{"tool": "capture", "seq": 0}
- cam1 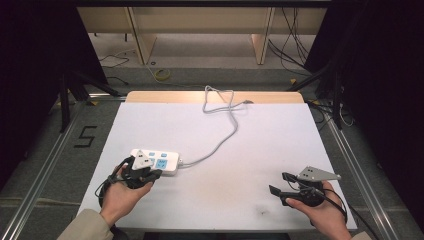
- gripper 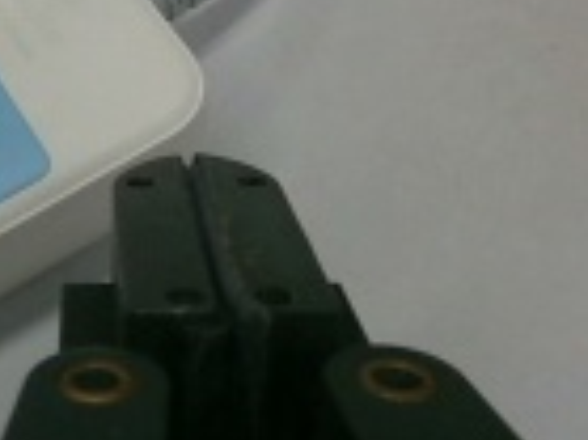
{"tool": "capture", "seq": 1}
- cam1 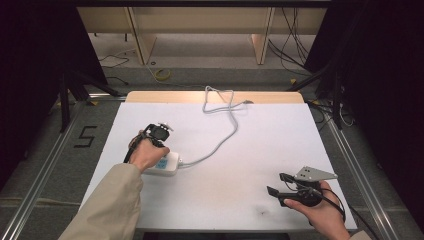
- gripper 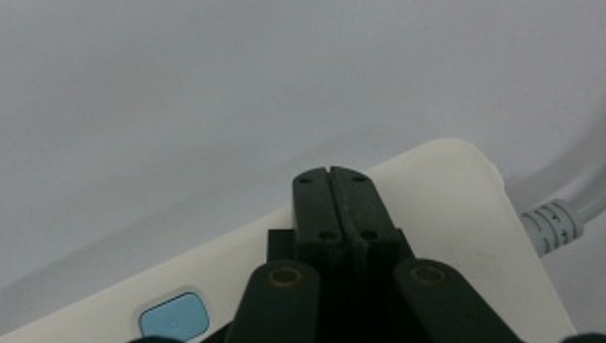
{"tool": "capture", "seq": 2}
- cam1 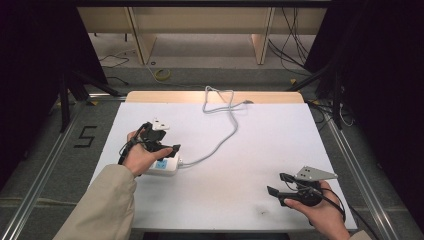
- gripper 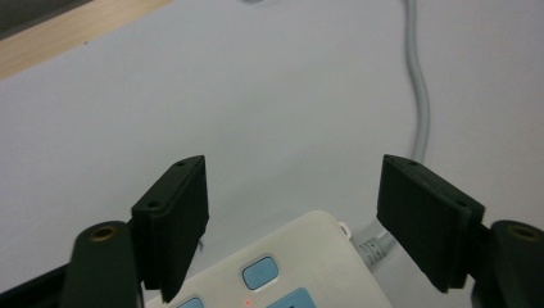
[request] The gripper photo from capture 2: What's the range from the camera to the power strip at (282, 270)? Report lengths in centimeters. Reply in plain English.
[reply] 14.7 centimeters, roughly.
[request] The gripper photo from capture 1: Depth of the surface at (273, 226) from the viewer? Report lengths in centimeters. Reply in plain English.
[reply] Approximately 11.2 centimeters.
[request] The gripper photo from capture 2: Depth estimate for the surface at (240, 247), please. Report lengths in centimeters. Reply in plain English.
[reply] I'd say 18.2 centimeters.
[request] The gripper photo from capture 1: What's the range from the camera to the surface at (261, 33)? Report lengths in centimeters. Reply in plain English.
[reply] About 15.3 centimeters.
